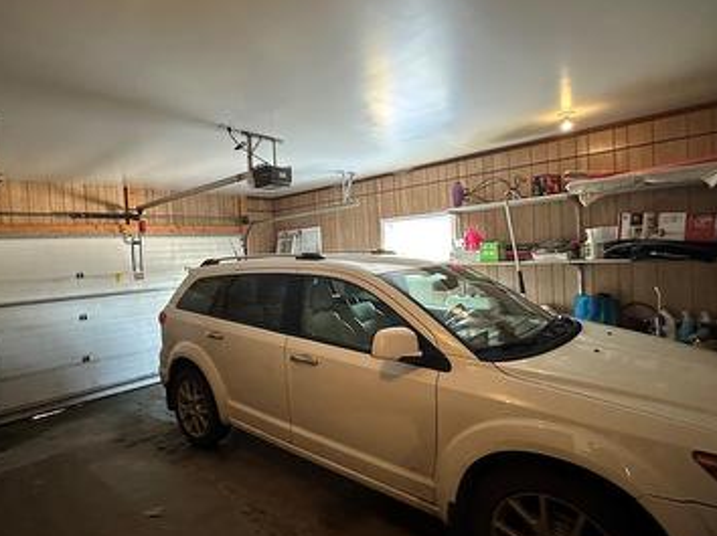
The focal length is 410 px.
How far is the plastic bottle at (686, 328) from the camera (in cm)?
336.2
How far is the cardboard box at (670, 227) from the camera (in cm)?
339.2
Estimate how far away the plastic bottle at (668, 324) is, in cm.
346.1
